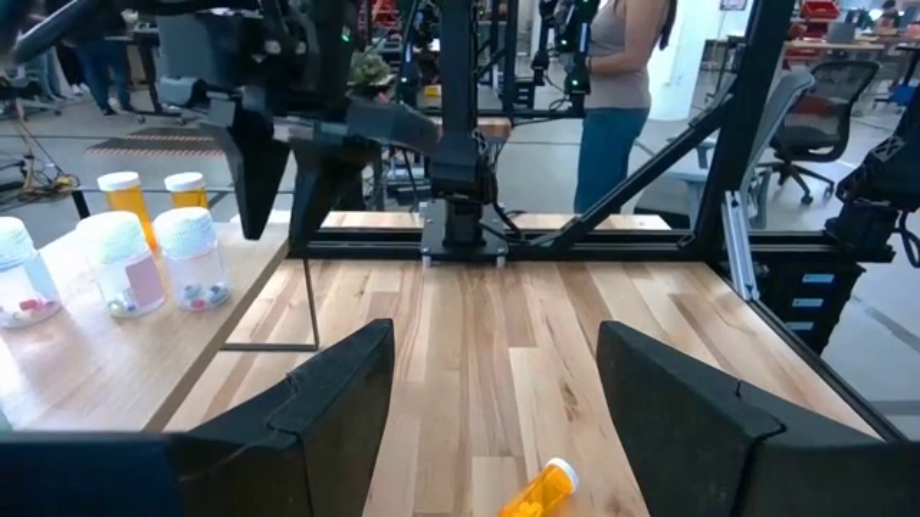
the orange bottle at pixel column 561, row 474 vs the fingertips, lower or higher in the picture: lower
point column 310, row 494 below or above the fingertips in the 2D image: below
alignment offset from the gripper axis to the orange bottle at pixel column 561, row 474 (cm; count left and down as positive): (-6.2, 20.9)
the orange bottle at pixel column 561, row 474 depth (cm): 34.2
